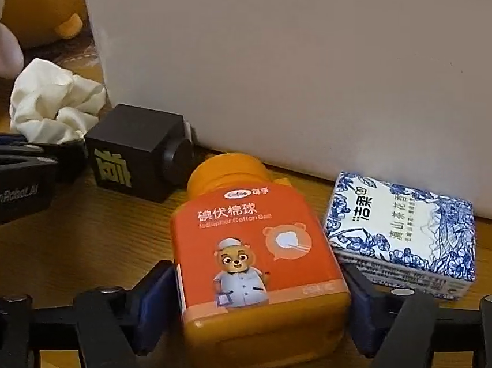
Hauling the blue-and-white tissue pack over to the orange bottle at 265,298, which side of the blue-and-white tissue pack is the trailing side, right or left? right
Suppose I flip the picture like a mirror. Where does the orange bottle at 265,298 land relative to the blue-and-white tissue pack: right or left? right
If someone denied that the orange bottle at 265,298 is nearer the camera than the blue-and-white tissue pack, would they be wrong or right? wrong
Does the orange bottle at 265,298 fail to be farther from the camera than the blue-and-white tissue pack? yes
